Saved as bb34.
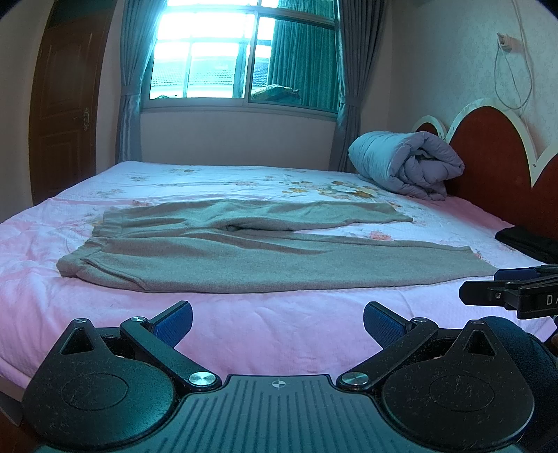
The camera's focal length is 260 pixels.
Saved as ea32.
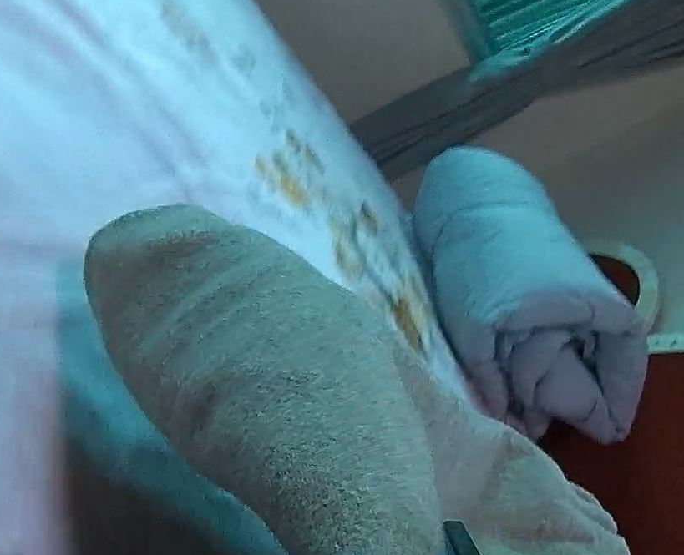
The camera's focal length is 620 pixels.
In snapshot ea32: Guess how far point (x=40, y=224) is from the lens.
The depth is 24.4 cm.
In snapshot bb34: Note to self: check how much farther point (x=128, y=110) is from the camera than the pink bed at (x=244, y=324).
It's 117.5 cm deeper.
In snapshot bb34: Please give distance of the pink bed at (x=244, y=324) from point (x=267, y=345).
Somewhere around 3.7 cm.
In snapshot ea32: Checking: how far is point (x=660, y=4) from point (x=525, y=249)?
My estimate is 112.5 cm.
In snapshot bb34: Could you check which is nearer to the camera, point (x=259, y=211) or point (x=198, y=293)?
Should be point (x=198, y=293).
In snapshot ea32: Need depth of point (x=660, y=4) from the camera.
156.5 cm or so.
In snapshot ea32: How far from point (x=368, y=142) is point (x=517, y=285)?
Close to 91.0 cm.
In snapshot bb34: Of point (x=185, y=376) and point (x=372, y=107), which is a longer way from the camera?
It would be point (x=372, y=107).
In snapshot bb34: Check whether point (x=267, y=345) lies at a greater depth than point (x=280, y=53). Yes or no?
no
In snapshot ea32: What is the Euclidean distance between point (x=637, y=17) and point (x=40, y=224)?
183.8 cm or so.
